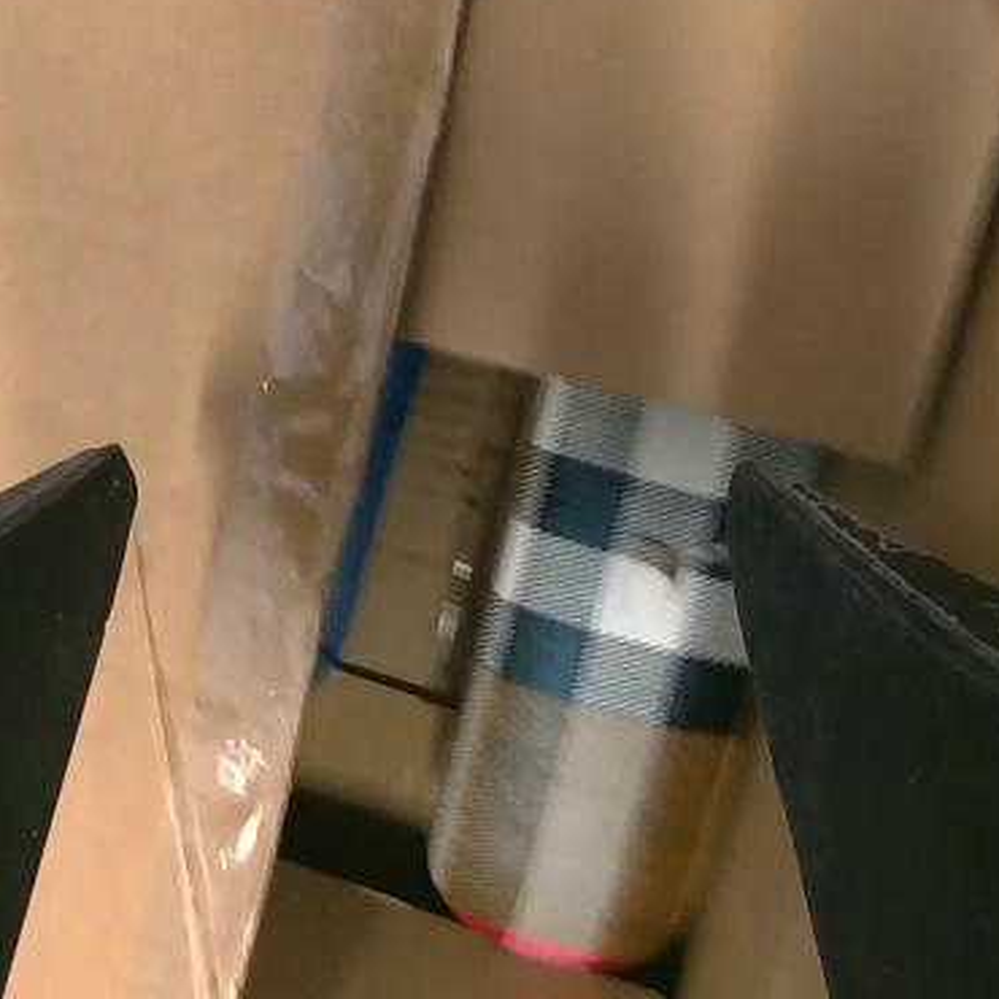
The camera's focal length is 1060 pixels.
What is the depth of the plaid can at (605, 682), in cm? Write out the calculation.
Physical size ≈ 5.6 cm
Opposite edges: (477, 651), (737, 715)
Apparent size = √((737 - 477)² + (715 - 651)²) = 268 px
Distance = focal length · physical size / apparent size = 1060 · 5.6 / 268 = 22.1 cm
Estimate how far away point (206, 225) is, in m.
0.165
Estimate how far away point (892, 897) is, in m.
0.092
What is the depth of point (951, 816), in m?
0.080
